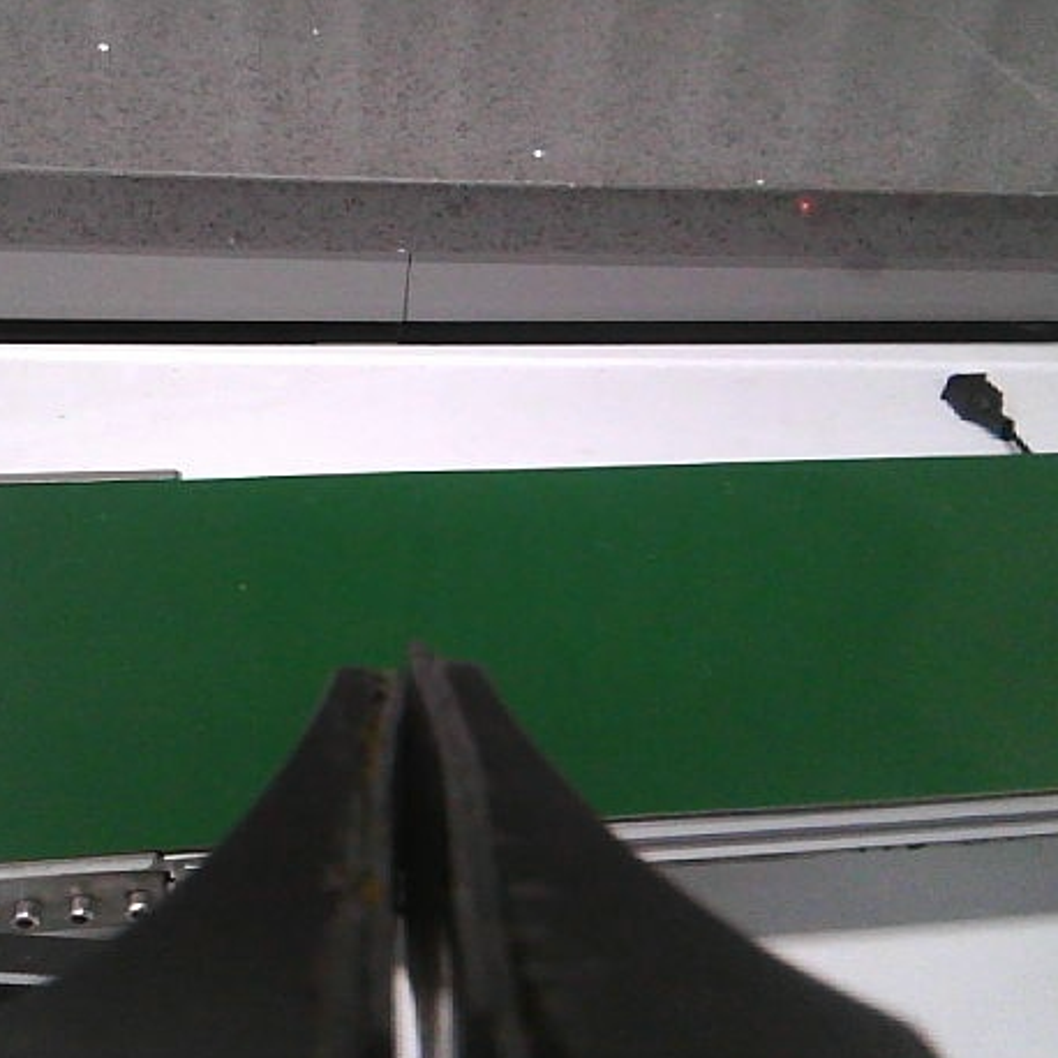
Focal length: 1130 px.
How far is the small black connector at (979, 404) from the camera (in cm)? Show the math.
Physical size ≈ 4.8 cm
Edge pixels: (953, 374), (1012, 443)
Apparent size = √((1012 - 953)² + (443 - 374)²) = 91 px
Depth = focal length · physical size / apparent size = 1130 · 4.8 / 91 = 59.6 cm
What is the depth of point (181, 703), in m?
0.34
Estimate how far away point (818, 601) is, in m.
0.39
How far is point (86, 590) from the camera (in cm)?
37.4
